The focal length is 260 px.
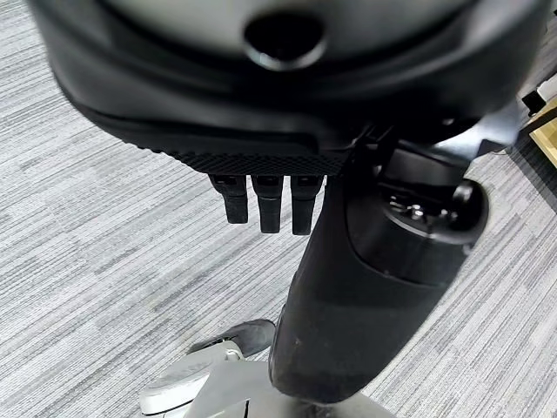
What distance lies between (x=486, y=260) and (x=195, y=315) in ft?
2.568

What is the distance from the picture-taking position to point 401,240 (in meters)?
0.061

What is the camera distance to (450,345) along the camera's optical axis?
0.653m

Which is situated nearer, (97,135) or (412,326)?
(412,326)

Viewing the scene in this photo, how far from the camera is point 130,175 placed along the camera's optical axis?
59.8cm

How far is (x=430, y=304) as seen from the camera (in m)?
0.071

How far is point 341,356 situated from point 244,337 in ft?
1.621

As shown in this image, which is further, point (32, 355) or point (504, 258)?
point (504, 258)

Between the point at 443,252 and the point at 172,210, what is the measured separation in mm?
620

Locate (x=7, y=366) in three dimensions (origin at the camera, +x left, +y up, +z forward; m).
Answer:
(0.529, -0.274, 0.477)

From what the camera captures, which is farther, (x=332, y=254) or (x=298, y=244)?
(x=298, y=244)

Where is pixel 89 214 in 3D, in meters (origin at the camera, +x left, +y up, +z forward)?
(0.429, 0.010, 0.562)

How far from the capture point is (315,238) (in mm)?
80

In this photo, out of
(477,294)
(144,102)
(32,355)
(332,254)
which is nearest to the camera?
(144,102)

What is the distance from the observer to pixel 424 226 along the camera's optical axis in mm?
60

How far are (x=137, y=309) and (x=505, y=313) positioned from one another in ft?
3.019

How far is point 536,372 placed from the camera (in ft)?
2.290

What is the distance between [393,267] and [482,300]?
836 mm

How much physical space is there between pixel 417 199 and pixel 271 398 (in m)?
0.150

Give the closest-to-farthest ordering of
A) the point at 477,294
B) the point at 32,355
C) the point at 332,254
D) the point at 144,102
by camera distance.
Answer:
1. the point at 144,102
2. the point at 332,254
3. the point at 32,355
4. the point at 477,294

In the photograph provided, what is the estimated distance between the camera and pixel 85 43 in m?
0.043

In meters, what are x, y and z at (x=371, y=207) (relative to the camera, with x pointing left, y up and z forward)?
(-0.019, 0.003, 0.063)

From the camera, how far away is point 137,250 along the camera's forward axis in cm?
56.6
